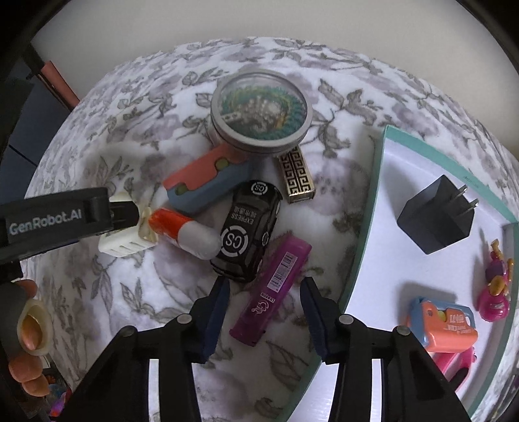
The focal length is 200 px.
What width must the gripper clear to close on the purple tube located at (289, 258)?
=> 2.0 cm
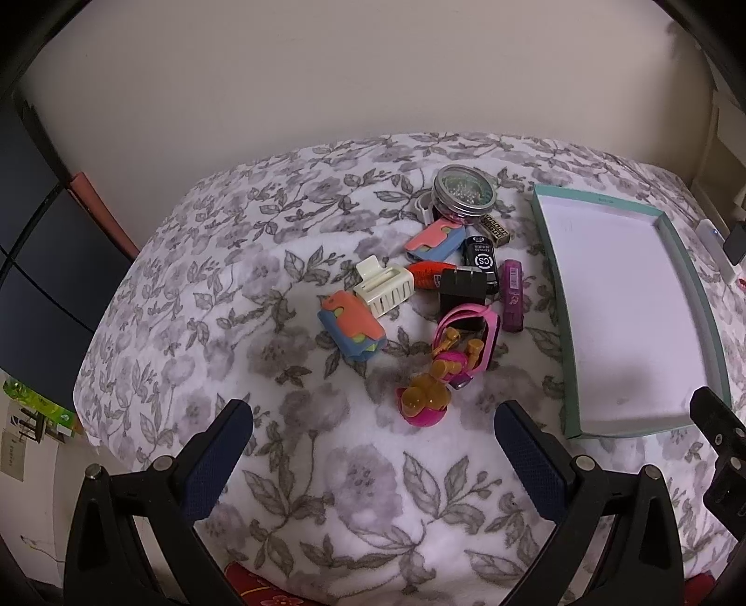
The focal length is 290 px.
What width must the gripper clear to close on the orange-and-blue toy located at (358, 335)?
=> 4.2 cm
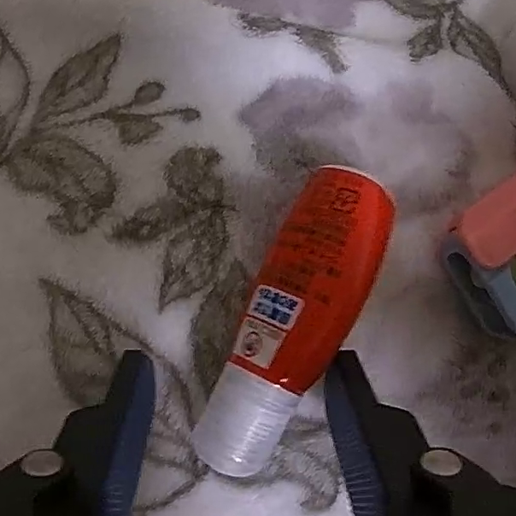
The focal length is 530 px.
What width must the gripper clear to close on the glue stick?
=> 2.3 cm
